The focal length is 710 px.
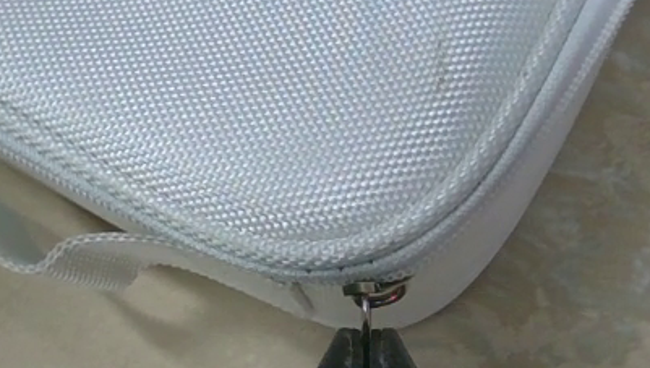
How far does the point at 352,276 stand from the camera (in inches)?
4.92

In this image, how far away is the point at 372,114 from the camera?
0.428ft

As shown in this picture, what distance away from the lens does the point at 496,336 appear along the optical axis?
205mm

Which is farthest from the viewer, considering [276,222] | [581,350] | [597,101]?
[597,101]

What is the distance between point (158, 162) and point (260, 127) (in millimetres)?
20

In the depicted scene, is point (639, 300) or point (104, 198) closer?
point (104, 198)

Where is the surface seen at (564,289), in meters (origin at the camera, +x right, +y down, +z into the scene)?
(0.073, 0.032, 0.208)

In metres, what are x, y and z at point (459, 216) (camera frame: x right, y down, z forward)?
(0.024, 0.006, 0.125)

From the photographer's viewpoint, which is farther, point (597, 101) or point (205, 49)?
point (597, 101)

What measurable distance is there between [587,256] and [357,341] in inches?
4.32

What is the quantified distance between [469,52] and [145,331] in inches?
5.48

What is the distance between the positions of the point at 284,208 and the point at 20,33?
65mm

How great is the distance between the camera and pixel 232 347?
0.702ft

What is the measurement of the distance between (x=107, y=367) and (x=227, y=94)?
11.9 cm

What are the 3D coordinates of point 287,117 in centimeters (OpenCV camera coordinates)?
(-0.7, -1.2, 13.3)

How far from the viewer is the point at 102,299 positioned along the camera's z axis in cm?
22.5

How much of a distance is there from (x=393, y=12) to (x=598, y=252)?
0.114 m

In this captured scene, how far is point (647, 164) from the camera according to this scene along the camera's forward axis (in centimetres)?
22.0

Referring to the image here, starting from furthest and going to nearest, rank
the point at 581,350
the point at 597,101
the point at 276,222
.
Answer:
the point at 597,101
the point at 581,350
the point at 276,222

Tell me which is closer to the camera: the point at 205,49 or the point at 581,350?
the point at 205,49

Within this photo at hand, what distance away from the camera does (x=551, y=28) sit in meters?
0.135

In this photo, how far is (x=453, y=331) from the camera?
0.680 feet

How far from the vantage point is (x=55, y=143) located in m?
0.136
